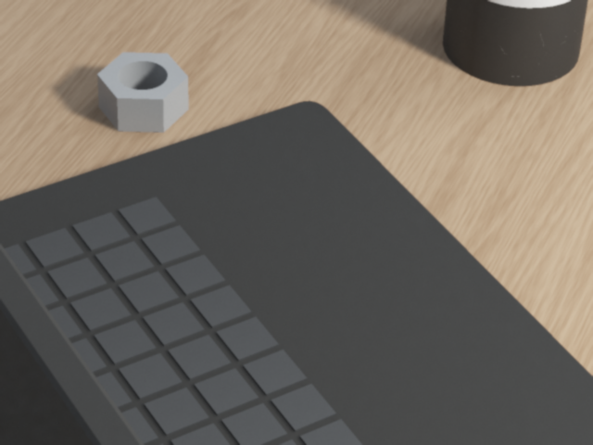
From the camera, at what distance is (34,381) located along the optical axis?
37.3cm

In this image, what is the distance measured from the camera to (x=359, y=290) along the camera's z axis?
26.39 inches

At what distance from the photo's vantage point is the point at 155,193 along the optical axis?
2.326ft

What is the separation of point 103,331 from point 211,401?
0.170ft

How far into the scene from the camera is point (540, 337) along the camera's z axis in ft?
2.147

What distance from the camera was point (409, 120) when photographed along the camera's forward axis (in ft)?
2.524

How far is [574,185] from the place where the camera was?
29.12 inches

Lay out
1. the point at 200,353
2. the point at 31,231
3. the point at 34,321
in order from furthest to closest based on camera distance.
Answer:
the point at 31,231 > the point at 200,353 > the point at 34,321

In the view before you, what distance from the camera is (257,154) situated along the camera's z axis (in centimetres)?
72.9

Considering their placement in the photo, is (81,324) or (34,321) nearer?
(34,321)

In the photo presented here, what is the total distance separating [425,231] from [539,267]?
4.6cm

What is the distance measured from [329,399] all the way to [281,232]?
88 mm

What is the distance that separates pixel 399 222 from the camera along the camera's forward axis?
700 mm

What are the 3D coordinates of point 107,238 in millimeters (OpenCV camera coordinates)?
(-70, 6, 686)

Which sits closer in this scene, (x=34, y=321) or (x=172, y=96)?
(x=34, y=321)

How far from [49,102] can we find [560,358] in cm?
25.0

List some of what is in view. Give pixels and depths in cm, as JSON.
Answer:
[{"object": "nut", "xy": [143, 92], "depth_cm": 75.0}]

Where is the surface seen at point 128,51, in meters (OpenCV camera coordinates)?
(-0.072, -0.074, 0.801)
